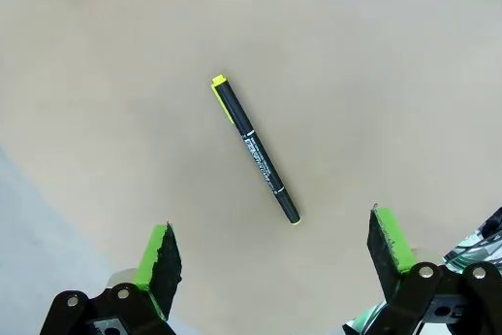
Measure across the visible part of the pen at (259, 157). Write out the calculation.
True span ≈ 13.4 cm
Endpoints: (215, 76), (295, 224)
Span in the image = √((295 - 215)² + (224 - 76)²) = 168 px
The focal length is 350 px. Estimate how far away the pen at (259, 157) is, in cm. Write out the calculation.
Distance = focal length × true span / span in the image = 350 × 13.4 / 168 = 27.9 cm
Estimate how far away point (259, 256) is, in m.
0.297
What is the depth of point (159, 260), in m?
0.115
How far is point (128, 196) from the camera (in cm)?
29.4
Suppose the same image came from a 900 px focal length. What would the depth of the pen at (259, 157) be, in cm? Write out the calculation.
Distance = focal length × true span / span in the image = 900 × 13.4 / 168 = 71.8 cm
